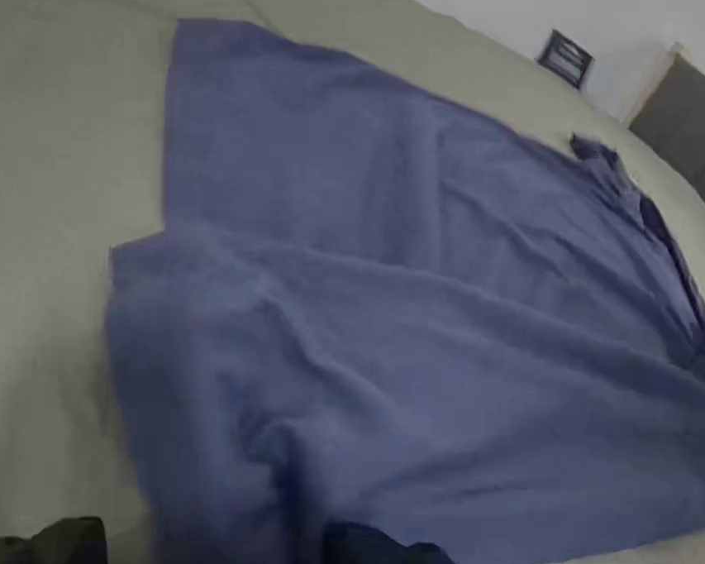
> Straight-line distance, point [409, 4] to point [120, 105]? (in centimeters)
88.4cm
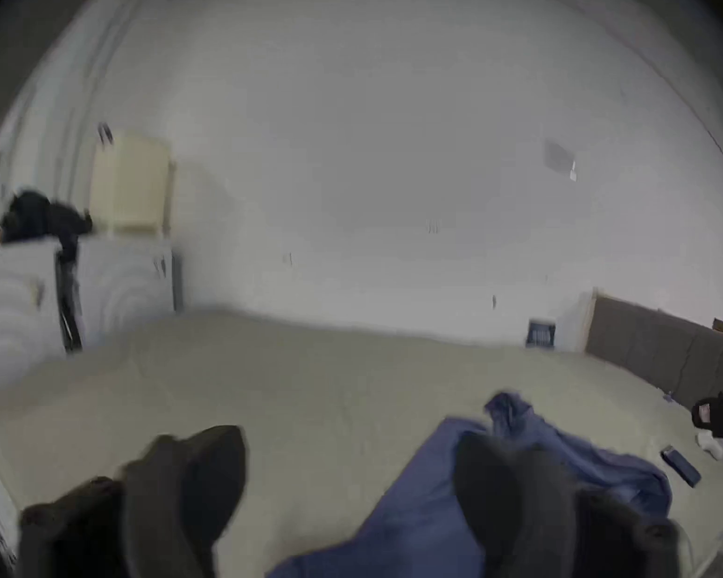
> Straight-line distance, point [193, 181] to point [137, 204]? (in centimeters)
33.9cm
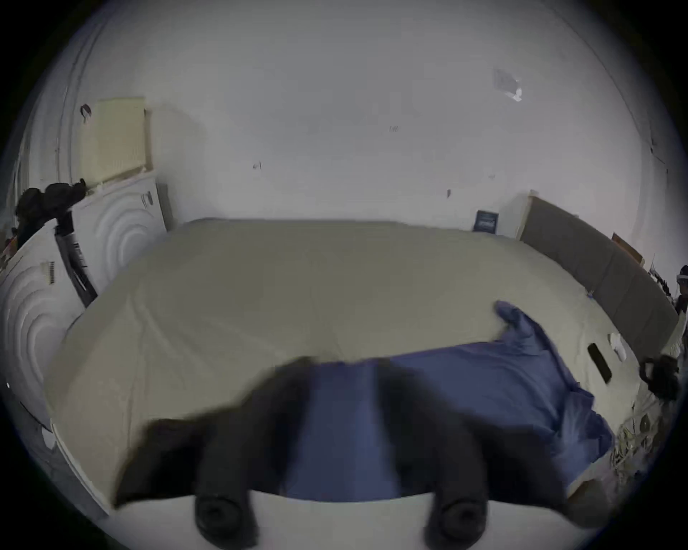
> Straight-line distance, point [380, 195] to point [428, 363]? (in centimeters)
84.4cm
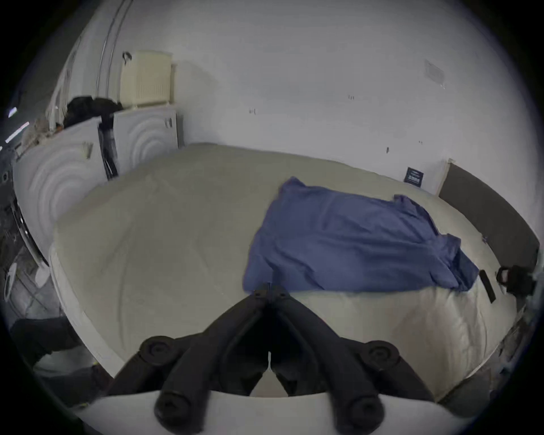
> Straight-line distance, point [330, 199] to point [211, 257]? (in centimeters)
35.8cm
